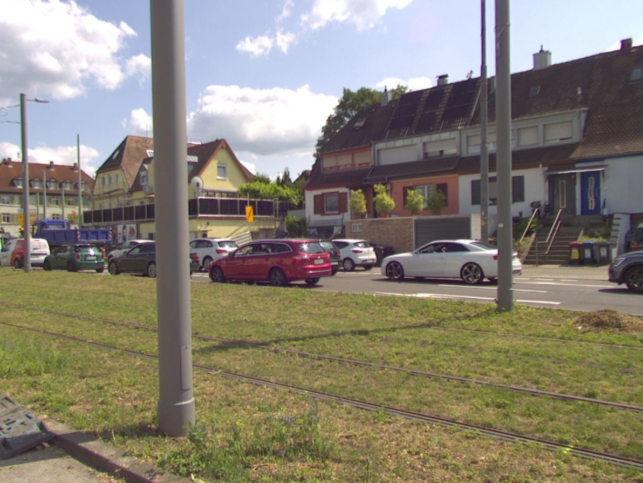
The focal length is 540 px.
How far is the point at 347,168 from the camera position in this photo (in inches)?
1463

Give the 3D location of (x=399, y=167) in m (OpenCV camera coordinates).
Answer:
(4.85, -4.54, 34.36)

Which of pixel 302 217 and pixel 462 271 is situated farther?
pixel 302 217

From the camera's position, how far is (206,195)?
44479 millimetres

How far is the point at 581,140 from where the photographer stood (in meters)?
28.4

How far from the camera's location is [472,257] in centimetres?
1686

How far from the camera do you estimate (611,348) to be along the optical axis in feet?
26.1

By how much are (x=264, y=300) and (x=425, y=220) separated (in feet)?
49.7

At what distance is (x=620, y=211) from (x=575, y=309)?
18.7 m

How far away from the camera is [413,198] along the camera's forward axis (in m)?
29.1

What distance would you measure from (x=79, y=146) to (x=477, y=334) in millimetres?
48030

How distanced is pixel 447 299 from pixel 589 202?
58.2ft

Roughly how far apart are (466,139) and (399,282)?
16.6 m

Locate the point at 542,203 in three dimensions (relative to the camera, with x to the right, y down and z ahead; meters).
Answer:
(11.33, -1.87, 28.89)

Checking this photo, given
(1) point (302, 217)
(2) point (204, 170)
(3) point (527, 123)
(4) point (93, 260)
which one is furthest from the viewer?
(2) point (204, 170)

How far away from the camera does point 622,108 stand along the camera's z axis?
28.3 m

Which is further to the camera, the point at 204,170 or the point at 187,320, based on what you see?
the point at 204,170

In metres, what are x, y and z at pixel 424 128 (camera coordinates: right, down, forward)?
(6.50, -7.03, 35.13)

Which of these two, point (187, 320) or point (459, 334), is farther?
point (187, 320)

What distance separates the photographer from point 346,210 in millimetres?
36476

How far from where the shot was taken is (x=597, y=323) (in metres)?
9.14

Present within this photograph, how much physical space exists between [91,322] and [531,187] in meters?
24.7

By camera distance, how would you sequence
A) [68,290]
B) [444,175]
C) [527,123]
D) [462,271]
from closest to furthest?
1. [462,271]
2. [68,290]
3. [527,123]
4. [444,175]
